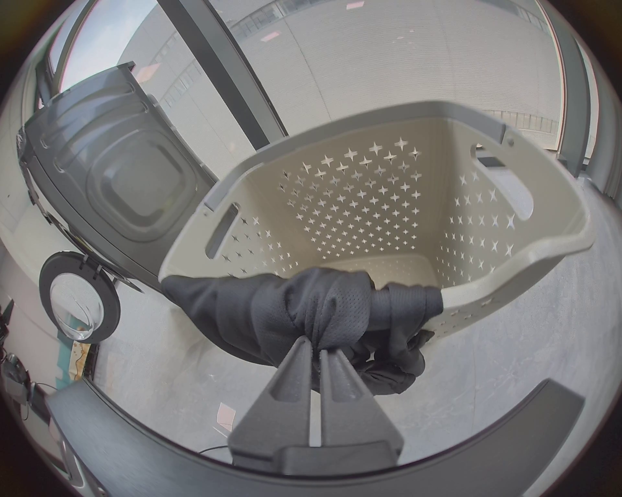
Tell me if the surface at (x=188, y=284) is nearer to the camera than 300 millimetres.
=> yep
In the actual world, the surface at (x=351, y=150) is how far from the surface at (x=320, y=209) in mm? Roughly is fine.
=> 140 millimetres
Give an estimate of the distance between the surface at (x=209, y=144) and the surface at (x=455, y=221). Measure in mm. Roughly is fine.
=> 948 millimetres
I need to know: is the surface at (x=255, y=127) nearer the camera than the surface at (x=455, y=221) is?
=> nope
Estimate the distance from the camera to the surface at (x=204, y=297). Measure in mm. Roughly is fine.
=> 111 millimetres
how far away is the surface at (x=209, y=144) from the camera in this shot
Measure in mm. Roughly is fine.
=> 644 millimetres
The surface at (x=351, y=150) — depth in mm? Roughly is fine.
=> 242 millimetres
